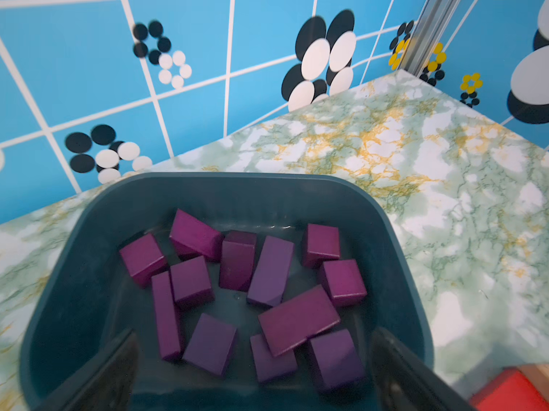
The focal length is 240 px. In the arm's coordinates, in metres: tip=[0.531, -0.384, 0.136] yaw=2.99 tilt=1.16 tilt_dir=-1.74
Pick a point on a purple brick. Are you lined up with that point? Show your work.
Purple brick: pixel (212, 342)
Spot straight below the gripper: (244, 378)
Gap right in the image ≈ -0.024 m
Gap up in the image ≈ 0.017 m
Image right, in the arm's axes = (cos(yaw), sin(yaw)) = (cos(2.99), sin(2.99)) = (-0.989, 0.151)
Image up, in the arm's axes = (-sin(yaw), cos(yaw)) = (-0.151, -0.989)
Move = gap right × image right + gap up × image up = -0.024 × (-0.989, 0.151) + 0.017 × (-0.151, -0.989) = (0.021, -0.020) m
New position = tip + move = (0.531, -0.384) + (0.021, -0.020) = (0.552, -0.404) m
Distance to move = √(0.021² + (-0.020)²) = 0.029 m
Lined up (within 0.02 m)? 0.029 ≥ 0.02, so no
